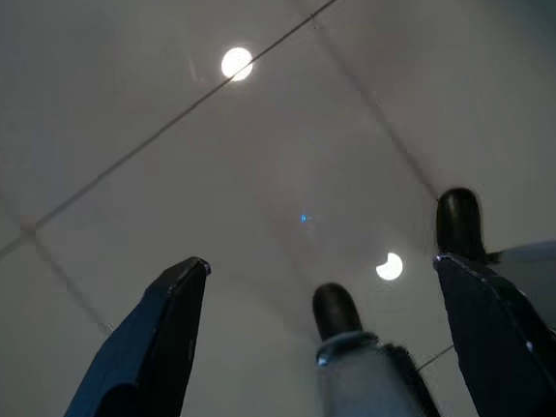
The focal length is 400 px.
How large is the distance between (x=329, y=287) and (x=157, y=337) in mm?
549

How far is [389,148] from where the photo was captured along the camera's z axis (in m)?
0.627

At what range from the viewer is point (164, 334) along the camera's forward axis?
7.7cm

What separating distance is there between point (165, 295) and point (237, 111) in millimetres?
584

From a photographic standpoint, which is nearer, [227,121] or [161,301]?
[161,301]

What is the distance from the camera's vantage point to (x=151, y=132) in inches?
25.57

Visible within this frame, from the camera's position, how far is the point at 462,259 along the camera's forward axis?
100mm

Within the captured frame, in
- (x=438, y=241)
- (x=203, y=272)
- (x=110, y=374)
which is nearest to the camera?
(x=110, y=374)

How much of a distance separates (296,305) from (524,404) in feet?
1.885

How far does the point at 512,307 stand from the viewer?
0.076 meters

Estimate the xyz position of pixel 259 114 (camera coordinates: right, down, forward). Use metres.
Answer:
(-0.029, -0.153, 0.638)

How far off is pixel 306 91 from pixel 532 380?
609mm

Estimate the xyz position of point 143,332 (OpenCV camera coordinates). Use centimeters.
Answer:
(-2.6, 2.4, 7.5)

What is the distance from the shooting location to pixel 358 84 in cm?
63.2

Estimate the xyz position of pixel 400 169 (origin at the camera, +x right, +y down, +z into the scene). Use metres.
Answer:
(0.198, -0.063, 0.624)

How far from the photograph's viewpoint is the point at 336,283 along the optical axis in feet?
2.056

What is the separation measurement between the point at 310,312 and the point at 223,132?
0.324m

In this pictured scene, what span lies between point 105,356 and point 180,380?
0.021m

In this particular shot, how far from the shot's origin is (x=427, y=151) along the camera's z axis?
62.5 centimetres

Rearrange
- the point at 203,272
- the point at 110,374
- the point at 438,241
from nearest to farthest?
1. the point at 110,374
2. the point at 203,272
3. the point at 438,241

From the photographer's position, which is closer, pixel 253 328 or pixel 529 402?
pixel 529 402

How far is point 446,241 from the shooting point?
59.6 cm
